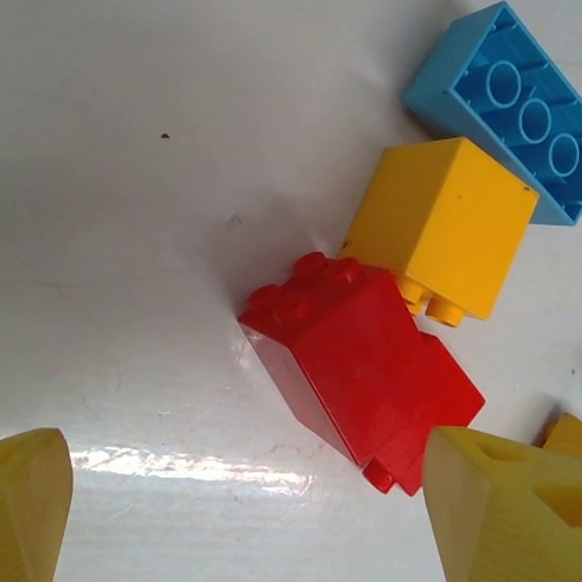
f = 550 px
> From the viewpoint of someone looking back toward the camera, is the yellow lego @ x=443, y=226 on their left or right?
Left
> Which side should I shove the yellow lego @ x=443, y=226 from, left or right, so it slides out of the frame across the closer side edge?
Left
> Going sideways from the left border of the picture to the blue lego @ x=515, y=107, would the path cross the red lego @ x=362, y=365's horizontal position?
Yes
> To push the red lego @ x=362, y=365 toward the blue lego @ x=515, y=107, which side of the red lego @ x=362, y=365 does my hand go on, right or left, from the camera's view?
Left
